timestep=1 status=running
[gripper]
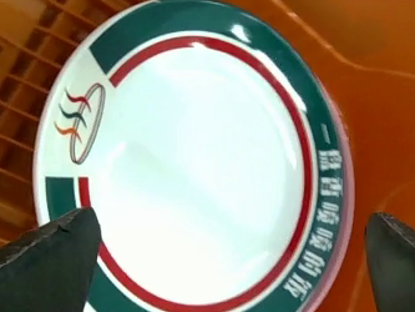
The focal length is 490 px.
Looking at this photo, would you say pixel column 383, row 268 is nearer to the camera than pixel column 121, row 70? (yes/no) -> yes
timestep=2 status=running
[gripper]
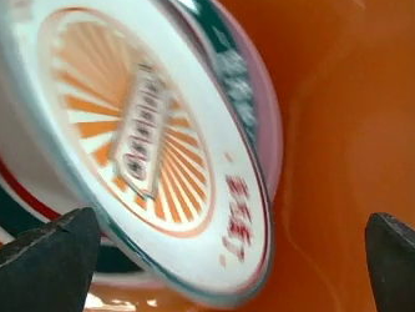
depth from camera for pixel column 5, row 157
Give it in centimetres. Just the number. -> 22.1
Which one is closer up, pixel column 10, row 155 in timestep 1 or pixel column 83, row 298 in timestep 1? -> pixel column 83, row 298 in timestep 1
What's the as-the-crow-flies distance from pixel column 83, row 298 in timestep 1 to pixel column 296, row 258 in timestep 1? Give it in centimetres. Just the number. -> 19.1
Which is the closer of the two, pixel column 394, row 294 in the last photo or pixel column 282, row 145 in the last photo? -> pixel column 394, row 294 in the last photo
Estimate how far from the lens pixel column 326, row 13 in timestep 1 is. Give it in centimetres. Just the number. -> 31.2
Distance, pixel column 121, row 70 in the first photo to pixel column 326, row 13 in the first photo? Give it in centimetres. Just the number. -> 14.0
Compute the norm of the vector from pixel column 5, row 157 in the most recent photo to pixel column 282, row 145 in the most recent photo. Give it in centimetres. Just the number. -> 18.5
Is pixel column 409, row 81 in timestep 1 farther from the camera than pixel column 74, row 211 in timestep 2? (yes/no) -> yes
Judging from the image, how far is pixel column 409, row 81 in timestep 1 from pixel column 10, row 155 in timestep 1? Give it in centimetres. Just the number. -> 25.8
